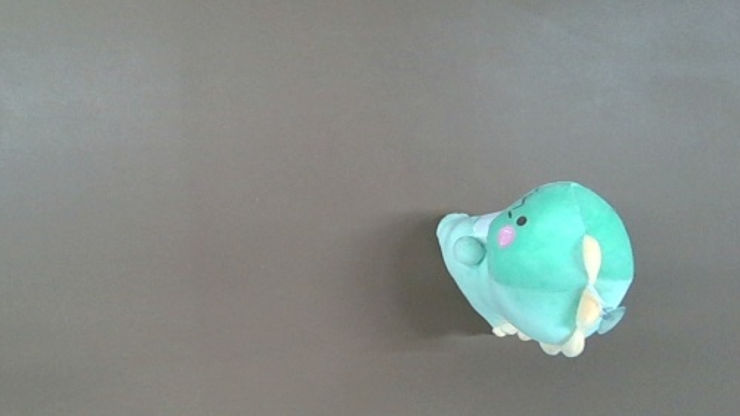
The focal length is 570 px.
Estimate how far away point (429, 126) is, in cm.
56.9
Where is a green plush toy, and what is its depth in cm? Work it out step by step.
Pixel: (544, 266)
Edges: (521, 200), (569, 356)
Span in pixels = √((569 − 521)² + (356 − 200)²) = 163 px
True span ≈ 12.5 cm
Distance = focal length × true span ÷ span in pixels = 570 × 12.5 ÷ 163 = 43.7 cm
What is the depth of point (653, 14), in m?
0.555
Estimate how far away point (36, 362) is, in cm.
60.0
